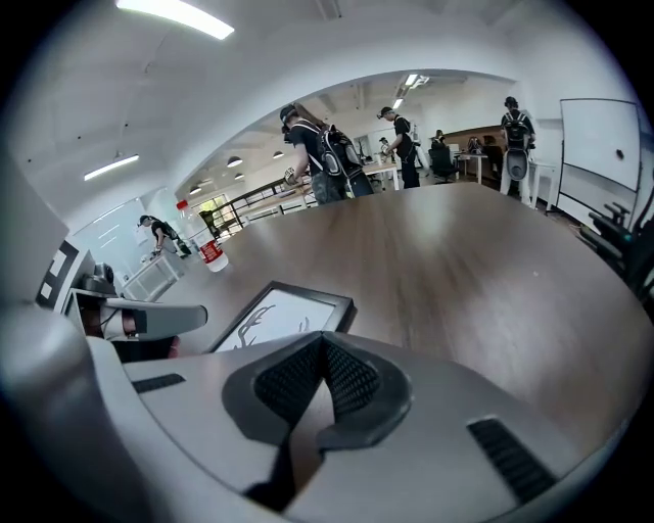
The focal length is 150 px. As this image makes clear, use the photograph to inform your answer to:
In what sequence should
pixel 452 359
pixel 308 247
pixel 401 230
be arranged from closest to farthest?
1. pixel 452 359
2. pixel 401 230
3. pixel 308 247

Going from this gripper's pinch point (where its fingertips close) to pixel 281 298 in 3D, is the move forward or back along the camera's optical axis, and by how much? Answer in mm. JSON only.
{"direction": "forward", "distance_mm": 114}

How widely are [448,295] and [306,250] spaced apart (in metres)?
0.281

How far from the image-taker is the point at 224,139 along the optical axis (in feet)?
7.623

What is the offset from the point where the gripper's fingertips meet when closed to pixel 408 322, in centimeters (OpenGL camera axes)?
(9.5, -1.5, -3.8)

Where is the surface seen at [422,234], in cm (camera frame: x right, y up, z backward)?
(18.9, 4.6, -26.8)

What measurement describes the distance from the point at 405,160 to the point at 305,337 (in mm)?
2892

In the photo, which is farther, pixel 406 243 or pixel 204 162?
pixel 204 162

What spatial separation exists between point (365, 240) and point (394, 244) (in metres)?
0.064

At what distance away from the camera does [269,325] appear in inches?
7.19

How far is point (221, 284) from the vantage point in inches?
13.13

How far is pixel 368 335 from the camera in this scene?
5.80 inches

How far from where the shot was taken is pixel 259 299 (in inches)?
9.09

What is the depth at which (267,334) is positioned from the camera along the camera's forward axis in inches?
6.73

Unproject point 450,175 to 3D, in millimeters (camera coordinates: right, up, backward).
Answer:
(2932, 1943, -2773)

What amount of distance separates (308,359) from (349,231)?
320mm

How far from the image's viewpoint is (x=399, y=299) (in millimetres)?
171

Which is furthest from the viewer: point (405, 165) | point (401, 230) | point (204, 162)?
point (204, 162)

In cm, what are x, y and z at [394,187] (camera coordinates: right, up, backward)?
(108.9, 110.0, -216.3)

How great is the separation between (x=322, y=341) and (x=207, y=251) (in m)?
0.439

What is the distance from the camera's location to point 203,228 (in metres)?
0.362

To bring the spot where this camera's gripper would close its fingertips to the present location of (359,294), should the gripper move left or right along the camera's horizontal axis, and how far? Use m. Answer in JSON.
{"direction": "right", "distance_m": 0.052}

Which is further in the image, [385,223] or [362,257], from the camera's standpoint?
[385,223]

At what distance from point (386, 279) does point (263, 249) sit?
14.17 inches

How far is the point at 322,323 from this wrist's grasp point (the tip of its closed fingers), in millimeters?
63

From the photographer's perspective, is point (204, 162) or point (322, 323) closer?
point (322, 323)

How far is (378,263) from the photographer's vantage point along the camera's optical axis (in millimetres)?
239
